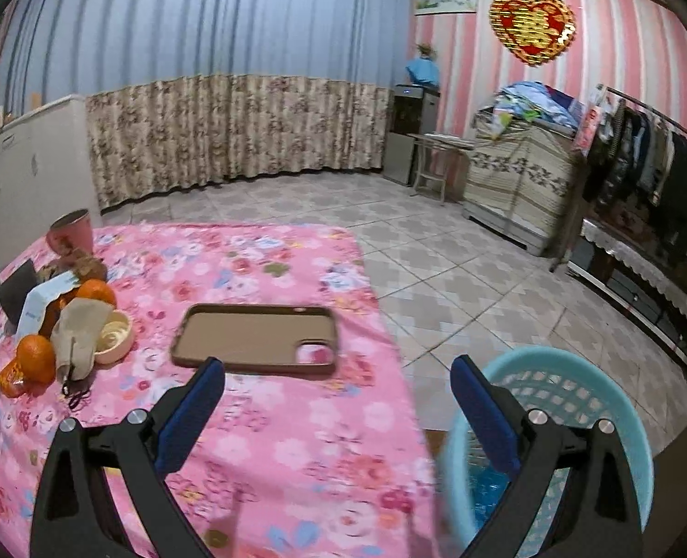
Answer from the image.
Q1. How far back from the lens is the point at [218, 177]?
A1. I'd estimate 2.15 meters.

Q2. Pick the farther one: the point at [480, 282] or the point at [446, 187].
A2. I think the point at [446, 187].

Q3. The point at [356, 271] nearer to the lens than the point at [556, 188]? Yes or no?
A3. yes

Q4. Report the depth value at the point at [311, 44].
A4. 1.87 meters.

Q5. Depth estimate for the point at [206, 314], please.
A5. 0.26 meters or so.

Q6. What is the distance between the point at [311, 44] and the point at [206, 314], measured point to point?
A6. Around 2.66 meters, point to point.

Q7. Q: distance between the point at [556, 188] and the point at [356, 271]?
A7. Approximately 1.81 meters.

